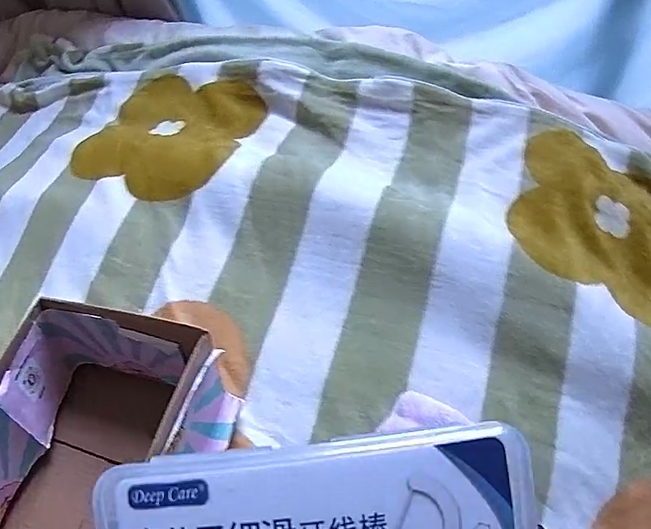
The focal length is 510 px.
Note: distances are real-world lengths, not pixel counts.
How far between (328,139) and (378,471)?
579mm

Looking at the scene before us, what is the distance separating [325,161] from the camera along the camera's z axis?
58.7 centimetres

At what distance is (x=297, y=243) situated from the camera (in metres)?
0.518

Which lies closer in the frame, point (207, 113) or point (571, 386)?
point (571, 386)

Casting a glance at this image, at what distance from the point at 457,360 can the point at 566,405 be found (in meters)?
0.109

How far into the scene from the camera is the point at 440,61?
682mm

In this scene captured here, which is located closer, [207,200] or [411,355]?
[411,355]

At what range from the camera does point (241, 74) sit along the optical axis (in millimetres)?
688

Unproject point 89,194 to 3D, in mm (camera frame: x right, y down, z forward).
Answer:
(-285, -99, 571)

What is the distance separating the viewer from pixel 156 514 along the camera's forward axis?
0.078m

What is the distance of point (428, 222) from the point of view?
0.501 metres

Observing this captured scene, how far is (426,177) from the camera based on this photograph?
0.573 meters

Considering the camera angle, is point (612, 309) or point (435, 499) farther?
point (612, 309)

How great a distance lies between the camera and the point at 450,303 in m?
0.463

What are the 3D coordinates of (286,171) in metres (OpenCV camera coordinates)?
(-0.043, -0.106, 0.558)

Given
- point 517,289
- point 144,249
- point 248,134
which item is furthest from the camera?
point 248,134

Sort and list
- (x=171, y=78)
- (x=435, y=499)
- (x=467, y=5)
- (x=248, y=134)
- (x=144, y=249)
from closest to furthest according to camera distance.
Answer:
(x=435, y=499)
(x=144, y=249)
(x=248, y=134)
(x=171, y=78)
(x=467, y=5)

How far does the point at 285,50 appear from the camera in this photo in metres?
0.715

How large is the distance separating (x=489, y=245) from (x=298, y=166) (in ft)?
0.738

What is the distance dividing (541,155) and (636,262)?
175 millimetres

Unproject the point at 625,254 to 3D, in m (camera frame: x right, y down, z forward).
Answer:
(0.328, -0.030, 0.487)

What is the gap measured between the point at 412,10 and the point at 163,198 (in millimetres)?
695

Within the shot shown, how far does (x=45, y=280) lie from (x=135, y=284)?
4.63 inches
